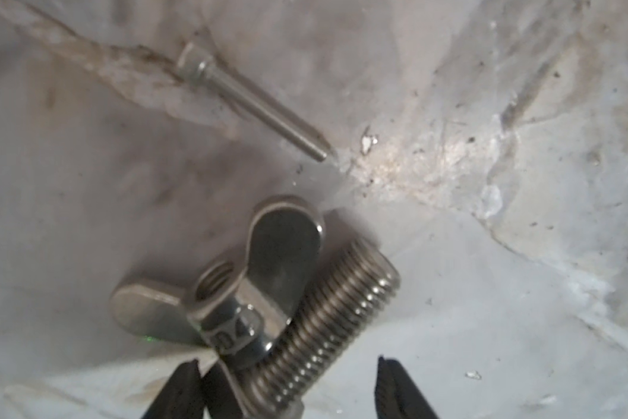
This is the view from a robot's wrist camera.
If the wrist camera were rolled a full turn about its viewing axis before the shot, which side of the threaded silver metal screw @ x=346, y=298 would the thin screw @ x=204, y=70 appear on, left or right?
Left
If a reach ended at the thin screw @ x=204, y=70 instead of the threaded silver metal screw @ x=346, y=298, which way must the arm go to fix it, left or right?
Right
